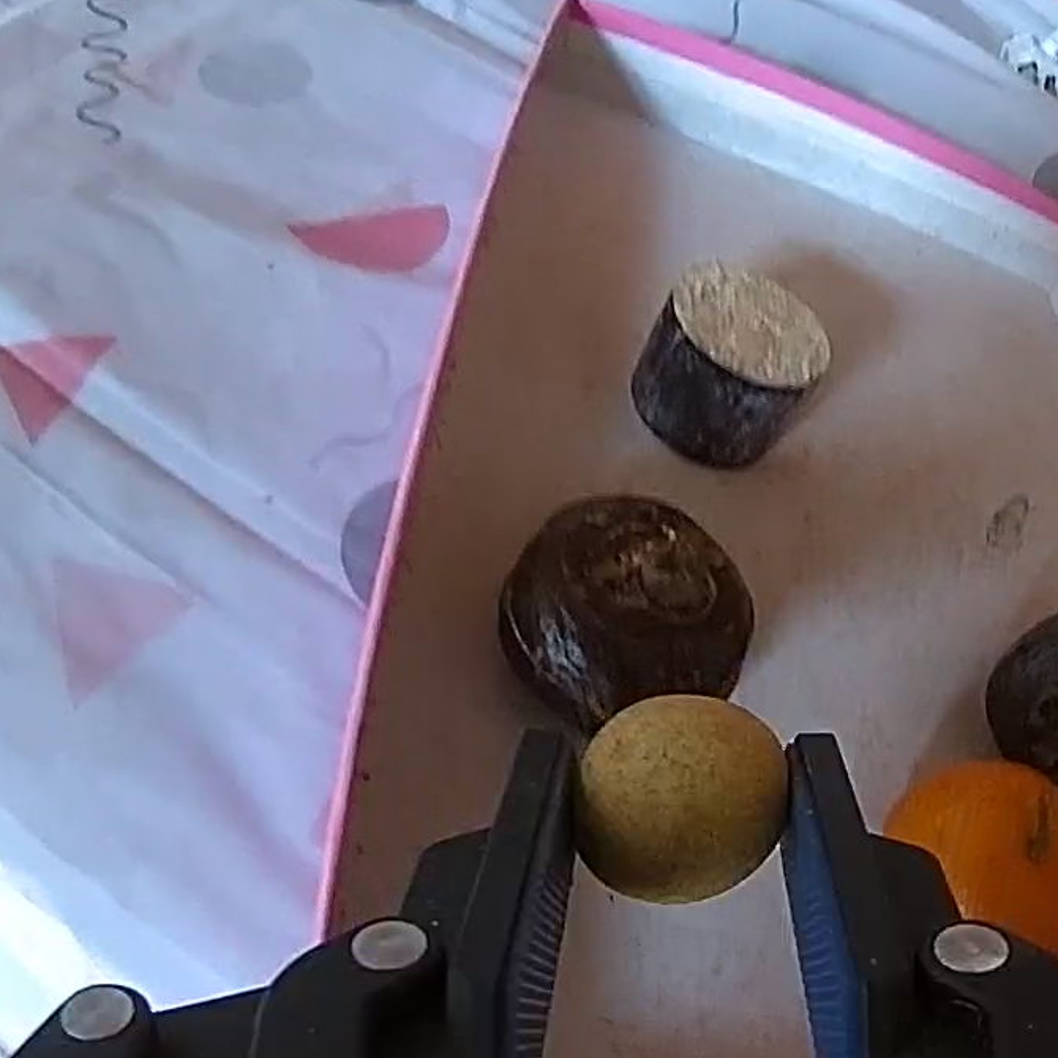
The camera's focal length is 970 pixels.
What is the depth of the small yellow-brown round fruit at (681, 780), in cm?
11.2
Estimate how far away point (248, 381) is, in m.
0.17
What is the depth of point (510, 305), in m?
0.20
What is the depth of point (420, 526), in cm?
16.7
